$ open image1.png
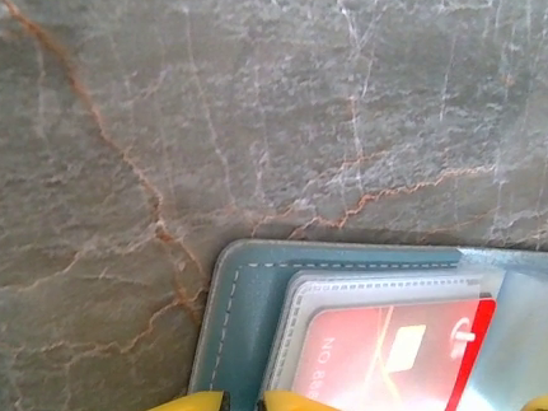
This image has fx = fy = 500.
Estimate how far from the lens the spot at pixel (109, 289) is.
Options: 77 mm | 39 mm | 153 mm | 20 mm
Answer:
77 mm
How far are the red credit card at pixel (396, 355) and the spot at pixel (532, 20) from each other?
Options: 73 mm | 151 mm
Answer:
73 mm
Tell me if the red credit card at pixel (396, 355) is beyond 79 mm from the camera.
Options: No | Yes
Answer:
Yes
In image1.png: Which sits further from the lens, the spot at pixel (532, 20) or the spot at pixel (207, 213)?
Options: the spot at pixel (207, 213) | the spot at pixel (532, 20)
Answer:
the spot at pixel (532, 20)
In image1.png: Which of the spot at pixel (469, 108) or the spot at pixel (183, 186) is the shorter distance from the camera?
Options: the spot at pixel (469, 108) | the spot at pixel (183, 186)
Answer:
the spot at pixel (183, 186)
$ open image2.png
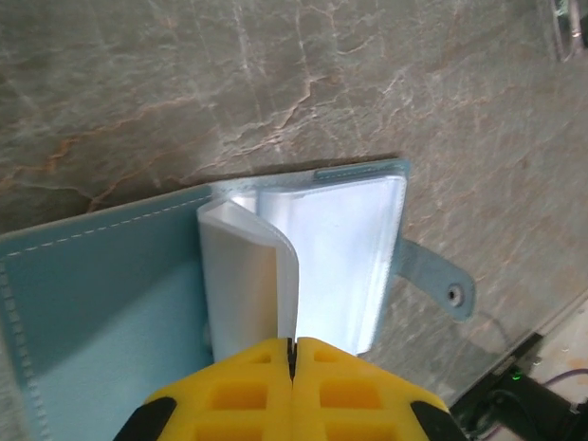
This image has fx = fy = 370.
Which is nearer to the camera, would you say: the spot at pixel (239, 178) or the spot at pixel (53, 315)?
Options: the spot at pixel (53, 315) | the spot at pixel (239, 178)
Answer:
the spot at pixel (53, 315)
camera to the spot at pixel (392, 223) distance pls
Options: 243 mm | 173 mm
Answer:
173 mm
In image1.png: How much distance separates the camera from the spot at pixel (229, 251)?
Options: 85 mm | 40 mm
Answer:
85 mm
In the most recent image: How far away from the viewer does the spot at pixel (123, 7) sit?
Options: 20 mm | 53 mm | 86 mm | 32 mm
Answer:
86 mm
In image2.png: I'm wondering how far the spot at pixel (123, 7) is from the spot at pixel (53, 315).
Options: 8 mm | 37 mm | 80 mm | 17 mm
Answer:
80 mm
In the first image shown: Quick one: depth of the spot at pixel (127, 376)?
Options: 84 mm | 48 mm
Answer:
84 mm
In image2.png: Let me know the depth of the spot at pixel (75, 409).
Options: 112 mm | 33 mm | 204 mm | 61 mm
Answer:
112 mm
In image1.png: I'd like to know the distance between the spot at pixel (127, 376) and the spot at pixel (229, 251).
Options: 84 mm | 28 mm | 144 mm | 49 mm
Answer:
28 mm
